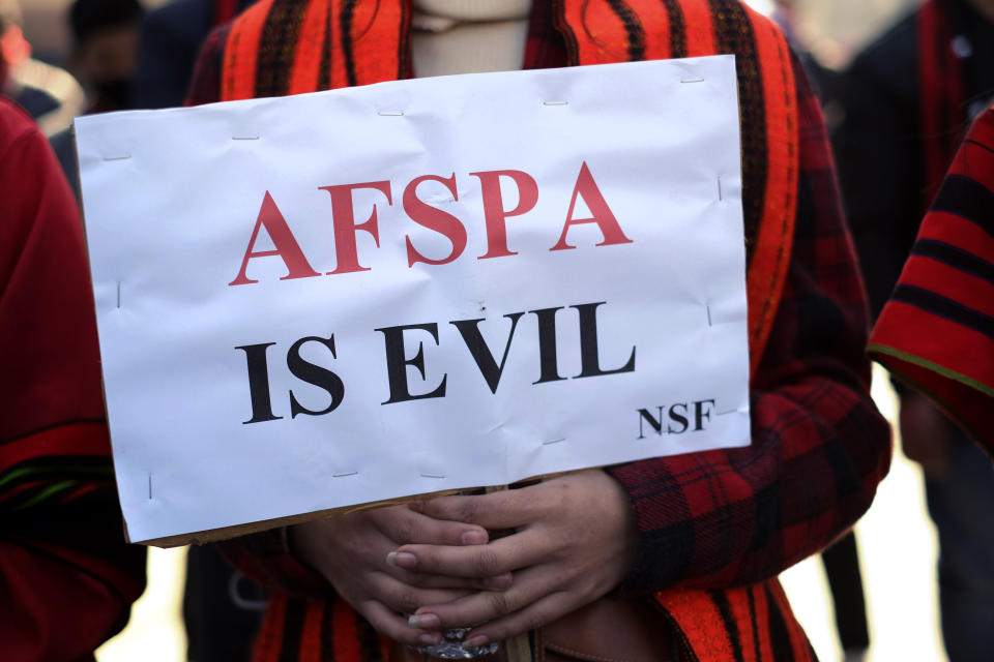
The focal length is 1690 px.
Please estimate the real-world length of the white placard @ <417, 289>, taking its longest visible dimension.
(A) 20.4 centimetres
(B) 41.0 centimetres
B

